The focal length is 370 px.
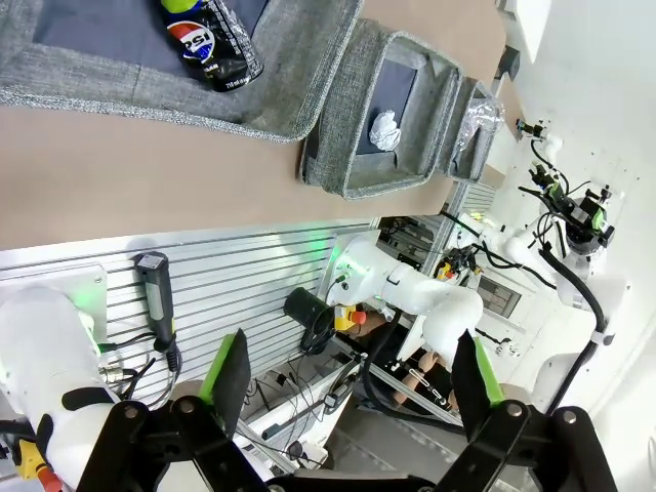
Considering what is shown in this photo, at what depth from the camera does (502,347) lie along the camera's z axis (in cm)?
334.5

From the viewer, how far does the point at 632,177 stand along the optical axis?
279.3 centimetres

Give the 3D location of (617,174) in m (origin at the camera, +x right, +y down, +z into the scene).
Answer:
(2.997, -0.811, 2.907)

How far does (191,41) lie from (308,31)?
0.119 metres

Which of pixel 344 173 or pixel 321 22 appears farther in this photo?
pixel 344 173

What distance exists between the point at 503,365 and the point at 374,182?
11.509ft

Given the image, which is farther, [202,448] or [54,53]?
[54,53]

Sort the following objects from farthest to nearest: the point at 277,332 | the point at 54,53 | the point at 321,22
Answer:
the point at 277,332 → the point at 321,22 → the point at 54,53

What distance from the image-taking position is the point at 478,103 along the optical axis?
0.708 meters

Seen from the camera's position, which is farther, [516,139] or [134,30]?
[516,139]

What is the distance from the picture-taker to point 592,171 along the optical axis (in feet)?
10.121

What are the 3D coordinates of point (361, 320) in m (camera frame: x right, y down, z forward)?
(0.118, 0.212, 1.175)

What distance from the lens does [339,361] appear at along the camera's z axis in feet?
4.200

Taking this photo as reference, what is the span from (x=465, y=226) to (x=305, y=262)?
1.315m

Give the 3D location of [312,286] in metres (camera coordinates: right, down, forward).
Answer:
(-0.034, 0.089, 1.015)

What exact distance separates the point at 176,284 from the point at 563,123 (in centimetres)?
398.6

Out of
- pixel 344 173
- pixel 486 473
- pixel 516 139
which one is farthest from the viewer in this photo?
pixel 516 139

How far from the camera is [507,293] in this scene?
2994 millimetres

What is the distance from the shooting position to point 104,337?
0.482 m

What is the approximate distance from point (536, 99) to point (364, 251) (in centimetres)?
347.5

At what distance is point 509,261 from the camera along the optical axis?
186.6cm

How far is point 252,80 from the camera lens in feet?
1.132

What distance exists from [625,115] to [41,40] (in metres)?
4.299
